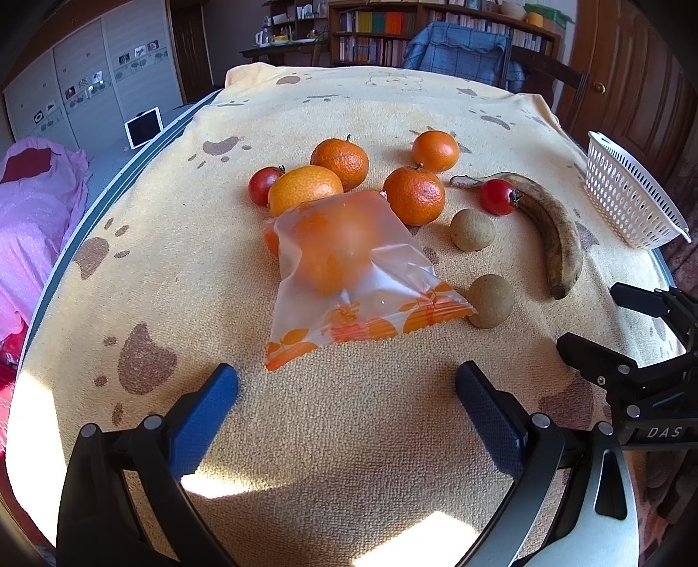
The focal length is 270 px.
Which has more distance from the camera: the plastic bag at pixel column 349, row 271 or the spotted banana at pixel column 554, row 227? spotted banana
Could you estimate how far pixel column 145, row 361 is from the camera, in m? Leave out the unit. 0.108
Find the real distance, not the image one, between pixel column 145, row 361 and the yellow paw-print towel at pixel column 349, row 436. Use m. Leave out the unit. 0.110
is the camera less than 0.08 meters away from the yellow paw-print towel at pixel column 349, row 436 nope
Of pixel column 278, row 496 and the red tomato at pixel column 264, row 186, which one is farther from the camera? red tomato at pixel column 264, row 186
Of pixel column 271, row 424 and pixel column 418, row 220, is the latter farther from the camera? yep
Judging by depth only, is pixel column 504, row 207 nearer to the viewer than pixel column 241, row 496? nope
